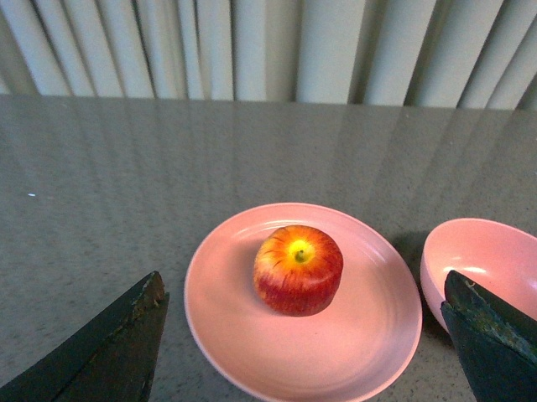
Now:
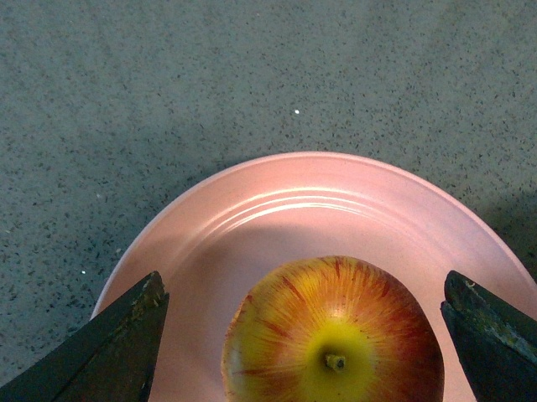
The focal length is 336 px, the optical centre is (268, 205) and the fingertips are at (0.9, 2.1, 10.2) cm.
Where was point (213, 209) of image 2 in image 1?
[245, 226]
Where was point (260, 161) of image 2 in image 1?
[268, 205]
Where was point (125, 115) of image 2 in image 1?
[197, 189]
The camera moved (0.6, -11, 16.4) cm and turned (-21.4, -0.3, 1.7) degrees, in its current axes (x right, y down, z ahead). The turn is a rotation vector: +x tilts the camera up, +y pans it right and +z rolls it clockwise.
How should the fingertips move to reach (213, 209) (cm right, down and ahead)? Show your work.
Match in image 1: (245, 226)
Lens distortion: small
Corrected for the turn = (245, 226) rotated by (21.4, 0.3, -1.7) degrees = (244, 98)
Parallax in y = 98 − 209 = -111 px
Pixels from centre = 98 − 205 = -107 px
Depth = (focal length × move down − pixels from centre × move ahead) / parallax = (336 × (-11) − (-107) × 16.4) / (-111) = (-3696 − (-1754.8)) / (-111) = -1941.2 / (-111) = 17.5 cm
Right of the camera = (x − centre x) × depth / focal length = (213 − 268) × 17.5 / 336 = -2.9 cm
Down from the camera = (y − centre y) × depth / focal length = (209 − 205) × 17.5 / 336 = 0.2 cm
From the fingertips = (right, down, depth) − fingertips = (-2.9, 0.2, 17.5) − (0.9, 2.1, 10.2) = (-3.8, -1.9, 7.3) cm
Is that point where the fingertips would close? no
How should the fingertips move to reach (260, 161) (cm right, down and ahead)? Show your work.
Match in image 1: (268, 205)
Lens distortion: small
Corrected for the turn = (268, 205) rotated by (21.4, 0.3, -1.7) degrees = (268, 73)
Parallax in y = 73 − 161 = -88 px
Pixels from centre = 73 − 205 = -132 px
Depth = (focal length × move down − pixels from centre × move ahead) / parallax = (336 × (-11) − (-132) × 16.4) / (-88) = (-3696 − (-2164.8)) / (-88) = -1531.2 / (-88) = 17.4 cm
Right of the camera = (x − centre x) × depth / focal length = (260 − 268) × 17.4 / 336 = -0.4 cm
Down from the camera = (y − centre y) × depth / focal length = (161 − 205) × 17.4 / 336 = -2.3 cm
From the fingertips = (right, down, depth) − fingertips = (-0.4, -2.3, 17.4) − (0.9, 2.1, 10.2) = (-1.3, -4.4, 7.2) cm
Is that point where the fingertips would close? no
